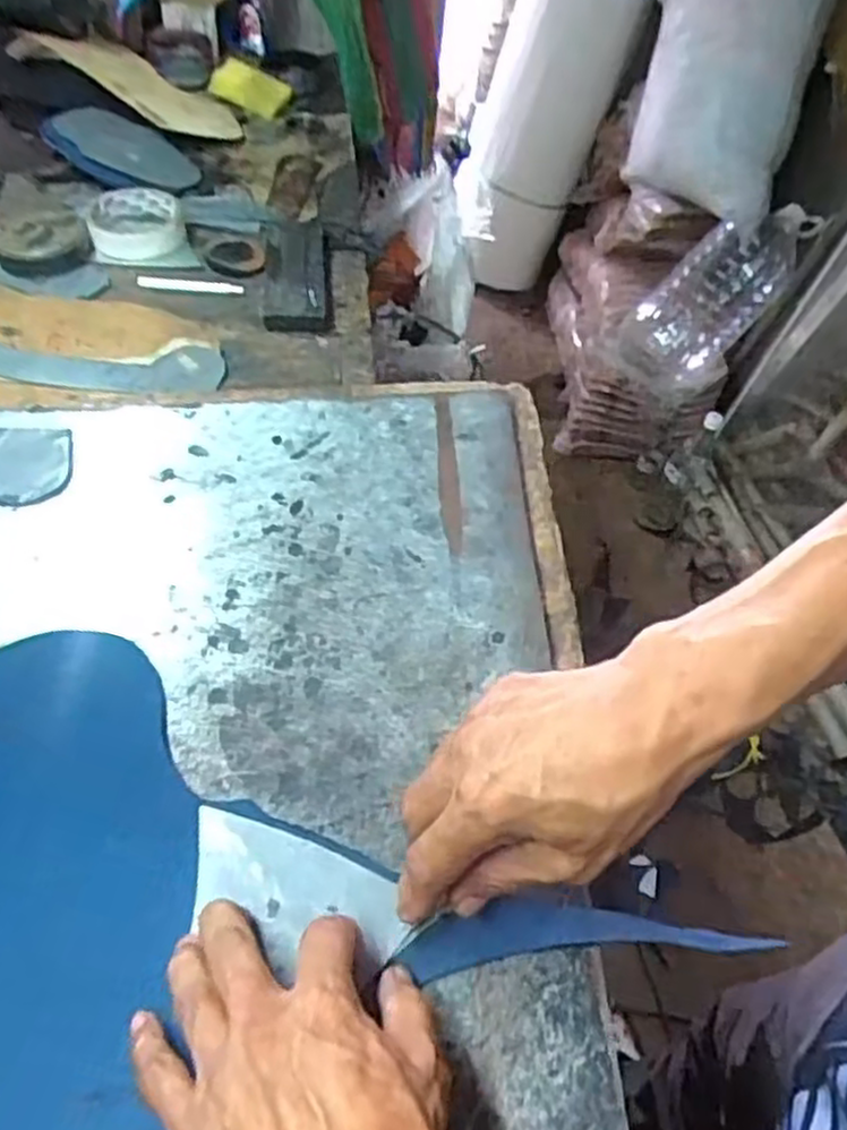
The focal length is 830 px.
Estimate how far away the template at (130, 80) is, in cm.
91.5
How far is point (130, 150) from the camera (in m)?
0.862
